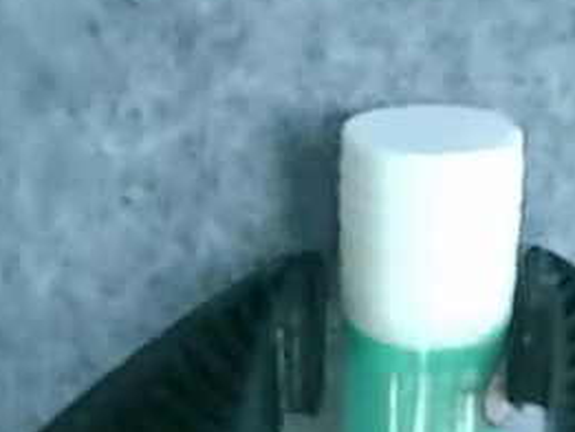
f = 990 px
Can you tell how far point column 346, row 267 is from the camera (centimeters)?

11.2 centimeters.

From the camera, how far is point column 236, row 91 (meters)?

0.116 meters.

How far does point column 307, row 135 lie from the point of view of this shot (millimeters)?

118 millimeters.

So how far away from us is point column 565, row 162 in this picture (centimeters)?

11.8 centimeters.

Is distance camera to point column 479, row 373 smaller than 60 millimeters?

No.

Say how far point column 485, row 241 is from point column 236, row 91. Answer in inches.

1.3 inches.

